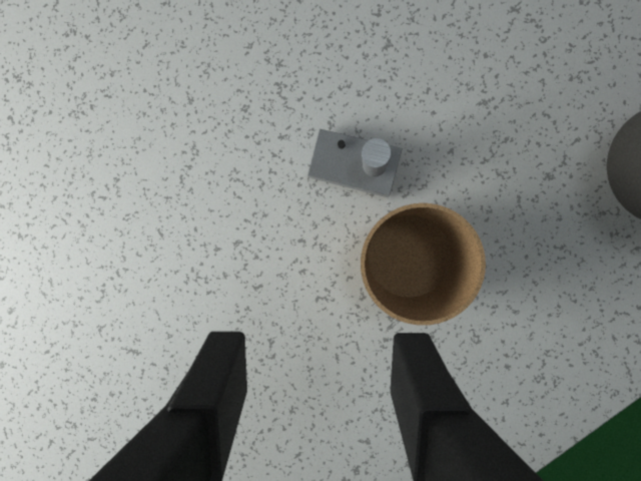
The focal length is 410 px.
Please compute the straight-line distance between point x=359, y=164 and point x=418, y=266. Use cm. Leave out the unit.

9.4

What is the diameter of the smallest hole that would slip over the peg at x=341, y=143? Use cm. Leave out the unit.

0.6

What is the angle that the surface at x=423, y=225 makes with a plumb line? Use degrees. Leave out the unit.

90

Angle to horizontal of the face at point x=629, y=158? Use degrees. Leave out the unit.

88

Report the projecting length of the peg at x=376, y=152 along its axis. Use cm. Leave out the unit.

4.8

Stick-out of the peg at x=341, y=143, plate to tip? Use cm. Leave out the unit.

0.6

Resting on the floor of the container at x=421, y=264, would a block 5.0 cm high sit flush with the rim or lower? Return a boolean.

true

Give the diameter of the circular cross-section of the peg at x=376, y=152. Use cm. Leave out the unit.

1.9

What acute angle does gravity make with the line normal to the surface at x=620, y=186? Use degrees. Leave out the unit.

88

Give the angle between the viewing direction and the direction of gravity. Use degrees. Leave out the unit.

7

